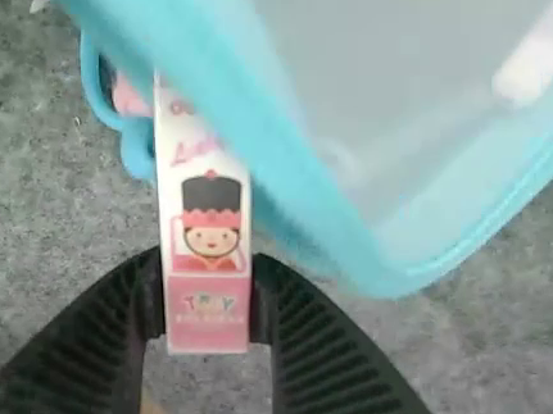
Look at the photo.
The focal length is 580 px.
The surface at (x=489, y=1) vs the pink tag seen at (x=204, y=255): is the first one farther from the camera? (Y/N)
Y.
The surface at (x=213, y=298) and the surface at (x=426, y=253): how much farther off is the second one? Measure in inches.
Around 1.0 in.
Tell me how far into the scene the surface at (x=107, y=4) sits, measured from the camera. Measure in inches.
Around 2.9 in.
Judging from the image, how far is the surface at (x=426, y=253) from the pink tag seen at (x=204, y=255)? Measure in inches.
Around 2.2 in.
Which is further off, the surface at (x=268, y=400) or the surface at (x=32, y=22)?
The surface at (x=268, y=400).
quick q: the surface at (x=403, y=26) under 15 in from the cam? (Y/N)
Y.
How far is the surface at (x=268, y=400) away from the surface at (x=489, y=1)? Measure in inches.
Around 7.0 in.
